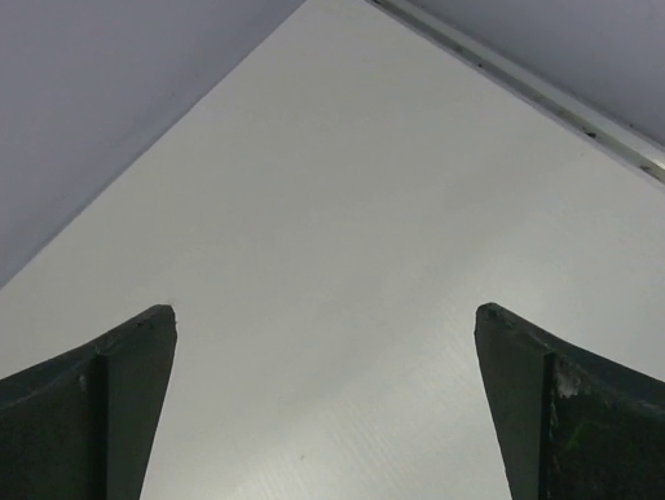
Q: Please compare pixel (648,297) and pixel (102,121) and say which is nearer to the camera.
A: Pixel (648,297).
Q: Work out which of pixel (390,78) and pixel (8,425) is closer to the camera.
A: Pixel (8,425).
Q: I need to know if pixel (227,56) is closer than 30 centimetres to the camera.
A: No.
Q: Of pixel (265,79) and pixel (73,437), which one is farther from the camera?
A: Pixel (265,79).
